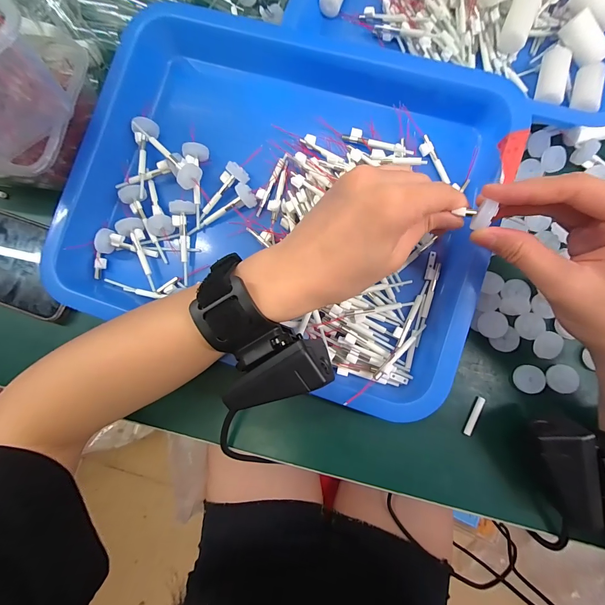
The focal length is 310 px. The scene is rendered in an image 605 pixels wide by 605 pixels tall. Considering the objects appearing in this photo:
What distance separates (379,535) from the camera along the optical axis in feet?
1.31

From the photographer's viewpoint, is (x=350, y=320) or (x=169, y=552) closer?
(x=350, y=320)

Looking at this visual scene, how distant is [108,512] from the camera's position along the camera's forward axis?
92.2cm

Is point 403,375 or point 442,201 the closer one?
point 442,201

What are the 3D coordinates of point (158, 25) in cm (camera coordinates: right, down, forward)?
(-11.9, -23.1, 26.5)

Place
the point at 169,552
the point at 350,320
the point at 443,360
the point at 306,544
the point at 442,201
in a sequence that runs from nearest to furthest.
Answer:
1. the point at 442,201
2. the point at 443,360
3. the point at 350,320
4. the point at 306,544
5. the point at 169,552

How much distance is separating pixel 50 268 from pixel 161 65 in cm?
20.0

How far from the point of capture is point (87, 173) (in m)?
0.27

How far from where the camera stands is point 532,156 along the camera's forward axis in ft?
0.85

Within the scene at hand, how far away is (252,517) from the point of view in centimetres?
41.6

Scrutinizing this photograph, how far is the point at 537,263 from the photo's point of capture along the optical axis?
0.17 m

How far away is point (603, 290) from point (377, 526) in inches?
15.88

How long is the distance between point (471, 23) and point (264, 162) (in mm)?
206

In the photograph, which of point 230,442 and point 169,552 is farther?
point 169,552

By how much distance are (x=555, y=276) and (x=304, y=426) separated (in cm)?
20.2

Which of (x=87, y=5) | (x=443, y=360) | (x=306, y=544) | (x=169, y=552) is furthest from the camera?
(x=169, y=552)

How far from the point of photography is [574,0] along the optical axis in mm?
241

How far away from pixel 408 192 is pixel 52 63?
0.31 m

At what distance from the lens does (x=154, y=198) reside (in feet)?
0.91

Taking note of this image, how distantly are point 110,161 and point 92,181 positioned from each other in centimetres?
2.3

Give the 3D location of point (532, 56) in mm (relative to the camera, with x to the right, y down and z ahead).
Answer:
(201, -214, 257)

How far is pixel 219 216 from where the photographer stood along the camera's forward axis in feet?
0.89

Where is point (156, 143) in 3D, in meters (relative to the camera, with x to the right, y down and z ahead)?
(-0.116, -0.129, 0.258)
